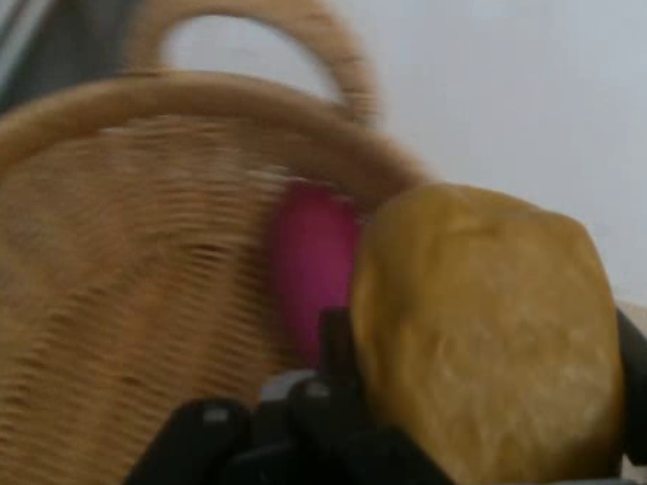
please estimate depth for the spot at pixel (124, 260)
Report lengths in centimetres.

The depth is 41 centimetres.

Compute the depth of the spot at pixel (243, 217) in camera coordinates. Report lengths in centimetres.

41 centimetres, roughly.

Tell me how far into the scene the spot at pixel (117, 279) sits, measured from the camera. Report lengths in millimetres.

I'd estimate 413 millimetres.

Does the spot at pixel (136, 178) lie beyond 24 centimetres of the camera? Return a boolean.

True

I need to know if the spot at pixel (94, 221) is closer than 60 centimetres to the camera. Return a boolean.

True

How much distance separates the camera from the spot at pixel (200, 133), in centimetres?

Somewhere near 39 centimetres.

